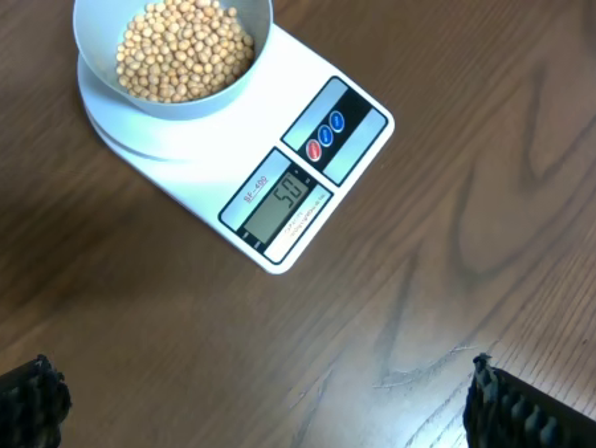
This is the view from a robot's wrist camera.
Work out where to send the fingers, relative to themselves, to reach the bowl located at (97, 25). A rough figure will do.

Left 108 mm, up 74 mm and forward 230 mm.

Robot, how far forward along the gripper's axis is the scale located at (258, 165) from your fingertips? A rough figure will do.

Approximately 228 mm.

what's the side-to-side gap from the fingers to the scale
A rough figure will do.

Left 7 mm.

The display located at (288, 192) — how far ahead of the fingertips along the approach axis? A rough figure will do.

Approximately 220 mm.

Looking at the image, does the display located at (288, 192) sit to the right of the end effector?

Yes.

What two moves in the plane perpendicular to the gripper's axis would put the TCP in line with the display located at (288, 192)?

Right 13 mm and down 34 mm.

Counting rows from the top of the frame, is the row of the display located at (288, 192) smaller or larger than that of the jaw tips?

Smaller.

